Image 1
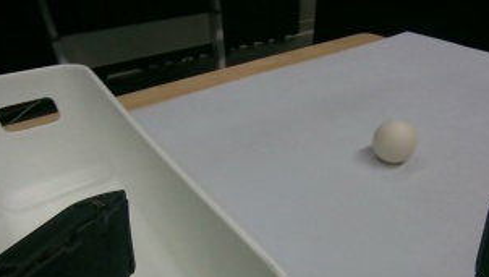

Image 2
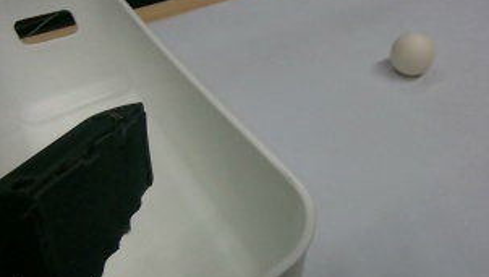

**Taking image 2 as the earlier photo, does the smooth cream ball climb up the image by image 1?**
no

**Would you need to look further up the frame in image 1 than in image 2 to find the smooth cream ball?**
no

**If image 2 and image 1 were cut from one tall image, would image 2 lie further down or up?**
down

